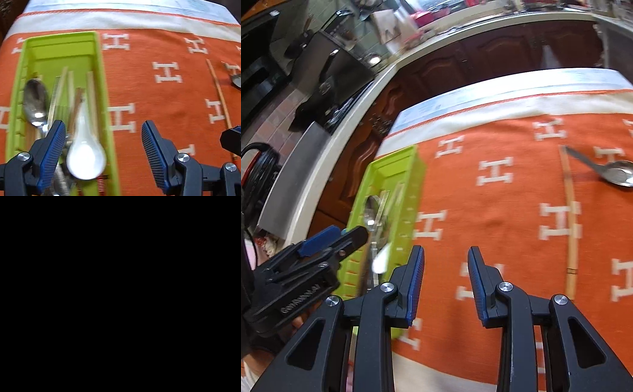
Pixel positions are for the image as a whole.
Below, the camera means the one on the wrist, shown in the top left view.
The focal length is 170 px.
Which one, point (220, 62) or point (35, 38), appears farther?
point (220, 62)

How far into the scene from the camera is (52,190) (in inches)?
6.65

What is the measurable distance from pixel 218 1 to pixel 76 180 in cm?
112.2

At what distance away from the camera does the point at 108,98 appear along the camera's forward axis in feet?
0.823

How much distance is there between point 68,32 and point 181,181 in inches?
12.64

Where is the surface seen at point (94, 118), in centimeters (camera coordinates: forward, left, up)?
(22.8, 3.5, -2.8)

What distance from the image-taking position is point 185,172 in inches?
2.85

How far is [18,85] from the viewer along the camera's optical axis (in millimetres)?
195

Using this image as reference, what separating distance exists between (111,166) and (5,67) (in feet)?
0.812

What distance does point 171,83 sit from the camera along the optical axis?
27.6 centimetres

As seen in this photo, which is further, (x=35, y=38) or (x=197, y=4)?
(x=197, y=4)

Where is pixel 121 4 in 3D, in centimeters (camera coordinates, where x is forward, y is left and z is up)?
(38.3, -0.8, 23.6)

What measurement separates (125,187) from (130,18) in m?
0.326

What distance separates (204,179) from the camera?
71 mm

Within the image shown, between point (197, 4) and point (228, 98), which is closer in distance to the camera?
point (228, 98)

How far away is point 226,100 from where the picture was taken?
274mm

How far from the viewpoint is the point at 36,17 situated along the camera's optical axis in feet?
1.057
